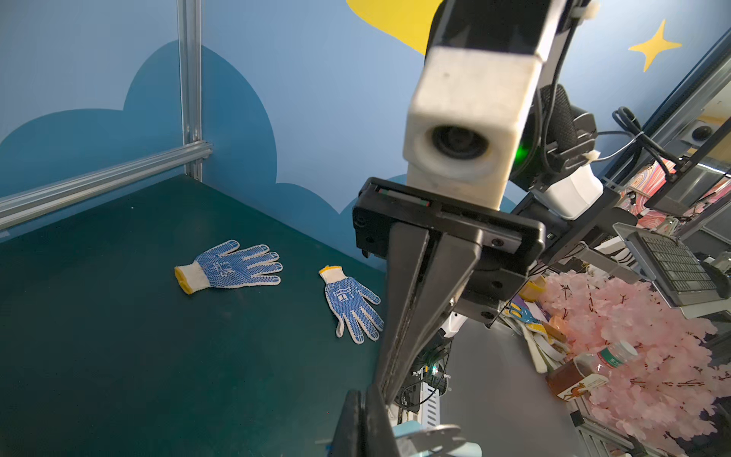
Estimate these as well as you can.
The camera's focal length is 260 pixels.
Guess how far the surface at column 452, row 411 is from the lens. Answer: The camera is 536 mm from the surface at column 452, row 411.
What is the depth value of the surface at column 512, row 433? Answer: The surface at column 512, row 433 sits about 552 mm away.
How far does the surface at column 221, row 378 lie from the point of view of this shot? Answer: It's 428 mm away.
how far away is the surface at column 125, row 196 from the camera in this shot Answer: Somewhere near 621 mm.
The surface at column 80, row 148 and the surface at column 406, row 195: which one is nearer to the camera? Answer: The surface at column 406, row 195 is in front.
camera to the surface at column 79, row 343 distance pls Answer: 389 mm.
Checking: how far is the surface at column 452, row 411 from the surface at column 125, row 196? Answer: They're about 883 mm apart.
